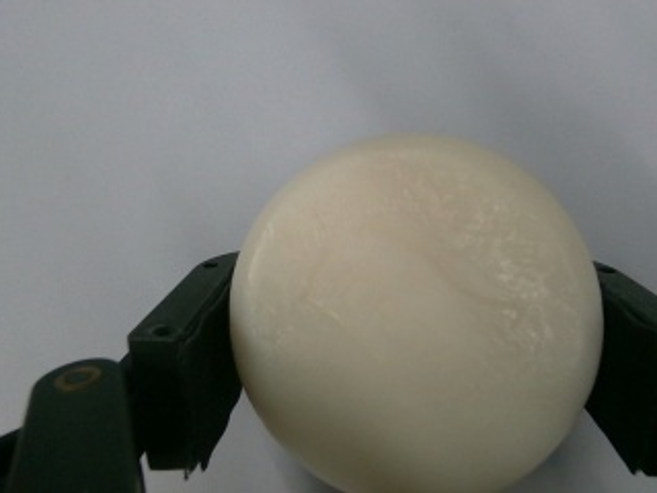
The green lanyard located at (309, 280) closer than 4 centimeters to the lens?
This image doesn't seem to have a green lanyard in it.
